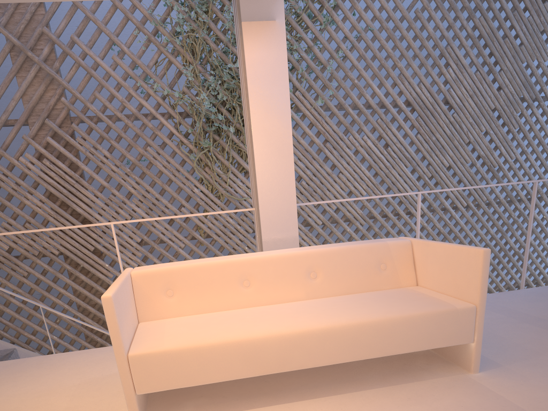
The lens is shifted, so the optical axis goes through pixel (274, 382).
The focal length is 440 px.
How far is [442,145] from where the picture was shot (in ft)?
11.4

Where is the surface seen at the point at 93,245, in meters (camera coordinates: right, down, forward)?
(-1.22, -0.92, 2.98)

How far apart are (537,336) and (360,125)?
2.45 meters

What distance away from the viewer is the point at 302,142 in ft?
10.3

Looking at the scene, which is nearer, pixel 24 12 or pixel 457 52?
pixel 24 12

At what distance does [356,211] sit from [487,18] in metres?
1.63

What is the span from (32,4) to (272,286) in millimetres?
2541

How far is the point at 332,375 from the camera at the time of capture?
1352 mm

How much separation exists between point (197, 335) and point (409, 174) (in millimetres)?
3054

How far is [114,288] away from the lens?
1.08m

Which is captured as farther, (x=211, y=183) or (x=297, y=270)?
(x=211, y=183)

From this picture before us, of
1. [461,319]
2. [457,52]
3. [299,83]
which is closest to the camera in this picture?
[461,319]

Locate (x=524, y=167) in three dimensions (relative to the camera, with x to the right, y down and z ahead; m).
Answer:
(2.14, -1.83, 3.75)

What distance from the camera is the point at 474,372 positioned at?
1272 millimetres

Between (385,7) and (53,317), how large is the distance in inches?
152

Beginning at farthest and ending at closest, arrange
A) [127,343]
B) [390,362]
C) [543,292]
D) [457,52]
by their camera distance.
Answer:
[457,52], [543,292], [390,362], [127,343]

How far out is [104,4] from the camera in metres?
3.69

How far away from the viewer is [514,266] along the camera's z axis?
4098 millimetres

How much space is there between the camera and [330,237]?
3.51m

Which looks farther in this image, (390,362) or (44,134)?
(44,134)

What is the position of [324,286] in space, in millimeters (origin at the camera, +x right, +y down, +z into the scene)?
(164, -316, 1441)

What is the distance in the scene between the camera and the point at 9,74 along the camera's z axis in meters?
2.58

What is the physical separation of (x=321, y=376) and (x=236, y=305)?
352 millimetres
